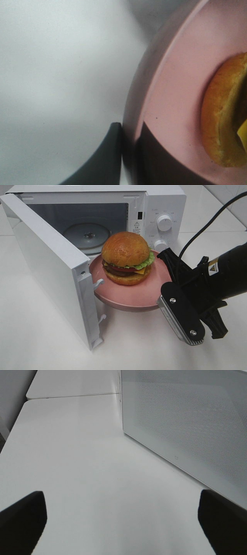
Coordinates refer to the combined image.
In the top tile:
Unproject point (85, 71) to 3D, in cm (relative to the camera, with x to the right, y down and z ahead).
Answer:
(-4.3, -2.5, 22.3)

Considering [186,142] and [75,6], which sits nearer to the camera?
[186,142]

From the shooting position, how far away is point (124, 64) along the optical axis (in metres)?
0.248

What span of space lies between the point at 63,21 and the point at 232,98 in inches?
6.61

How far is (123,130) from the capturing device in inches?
4.04

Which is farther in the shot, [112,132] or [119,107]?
[119,107]

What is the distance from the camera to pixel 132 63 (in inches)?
10.00

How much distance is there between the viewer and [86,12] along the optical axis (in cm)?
20.7

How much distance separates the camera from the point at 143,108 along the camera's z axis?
0.086 m

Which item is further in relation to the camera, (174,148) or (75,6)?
(75,6)

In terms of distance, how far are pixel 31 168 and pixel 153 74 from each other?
0.204m

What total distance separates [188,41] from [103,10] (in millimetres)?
127

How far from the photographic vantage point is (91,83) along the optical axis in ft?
0.760

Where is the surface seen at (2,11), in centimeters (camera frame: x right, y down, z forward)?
(-10.4, -7.0, 16.8)

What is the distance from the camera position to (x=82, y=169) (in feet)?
0.230

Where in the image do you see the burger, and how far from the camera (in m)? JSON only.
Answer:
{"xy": [225, 124], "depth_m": 0.145}

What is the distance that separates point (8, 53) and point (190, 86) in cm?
16.2

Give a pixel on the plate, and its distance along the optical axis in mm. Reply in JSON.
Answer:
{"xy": [174, 95], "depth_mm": 137}

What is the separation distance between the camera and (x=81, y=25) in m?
0.208
